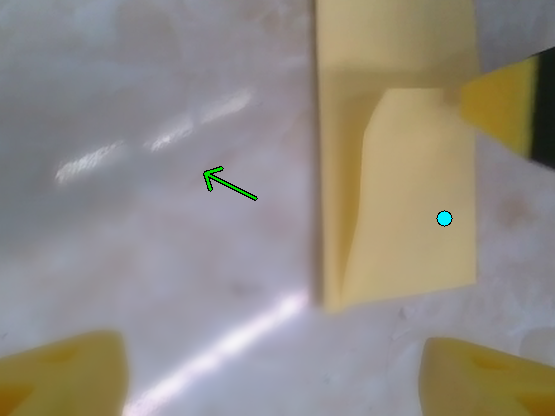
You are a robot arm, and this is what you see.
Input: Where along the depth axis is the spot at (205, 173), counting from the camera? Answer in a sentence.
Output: The depth is 176 millimeters.
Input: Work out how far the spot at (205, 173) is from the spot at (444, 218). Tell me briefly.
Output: roughly 120 millimeters
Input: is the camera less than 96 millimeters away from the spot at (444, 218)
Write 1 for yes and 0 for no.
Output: 0
